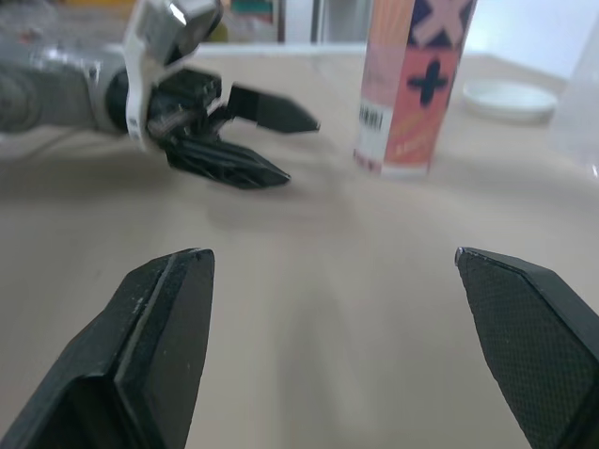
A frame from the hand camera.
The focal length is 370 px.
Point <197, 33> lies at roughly 22.2 centimetres from the camera.
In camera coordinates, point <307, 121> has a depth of 29.6 centimetres.
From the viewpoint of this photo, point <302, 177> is 27.9 centimetres away.
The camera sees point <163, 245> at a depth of 20.7 centimetres.
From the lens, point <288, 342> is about 16.0 centimetres away.
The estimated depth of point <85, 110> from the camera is 25.9 centimetres.
